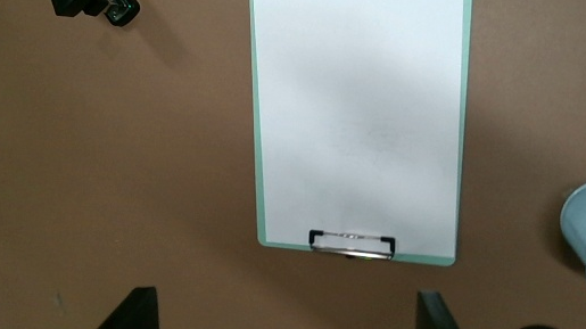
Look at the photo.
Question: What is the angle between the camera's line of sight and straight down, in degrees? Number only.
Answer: 23

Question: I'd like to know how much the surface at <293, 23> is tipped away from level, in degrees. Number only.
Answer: 0

